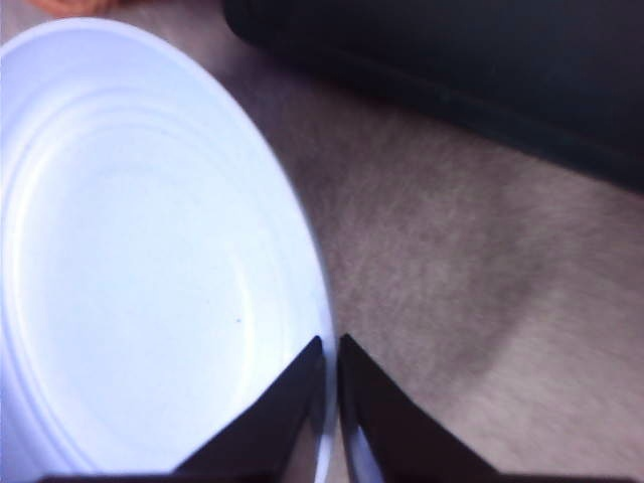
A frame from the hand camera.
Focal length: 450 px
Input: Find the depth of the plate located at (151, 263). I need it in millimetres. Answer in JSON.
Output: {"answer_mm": 172}
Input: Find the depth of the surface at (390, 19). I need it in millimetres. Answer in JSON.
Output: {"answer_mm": 195}
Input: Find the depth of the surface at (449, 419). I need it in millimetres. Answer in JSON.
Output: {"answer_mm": 191}
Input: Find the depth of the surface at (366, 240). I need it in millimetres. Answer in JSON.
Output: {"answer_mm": 204}
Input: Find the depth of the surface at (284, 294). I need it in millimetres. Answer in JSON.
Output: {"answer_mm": 148}
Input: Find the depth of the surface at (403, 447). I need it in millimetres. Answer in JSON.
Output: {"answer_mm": 71}
